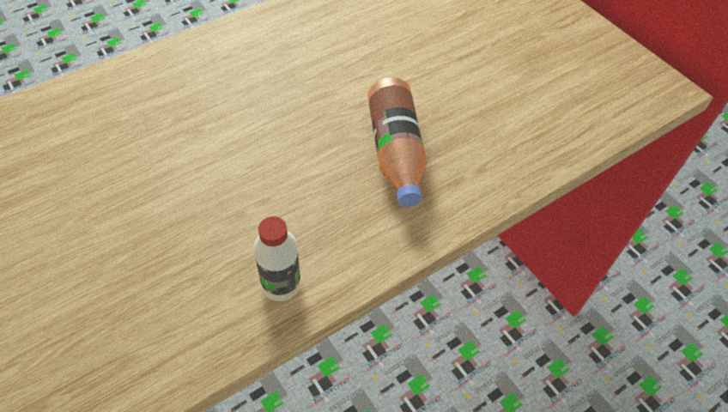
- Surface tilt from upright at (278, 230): 90 deg
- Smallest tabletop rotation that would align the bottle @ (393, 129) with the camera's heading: 9 deg
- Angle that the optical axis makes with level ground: 54 deg
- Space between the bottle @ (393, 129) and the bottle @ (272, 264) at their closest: 6.0 inches
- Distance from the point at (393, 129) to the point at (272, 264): 10.3 inches
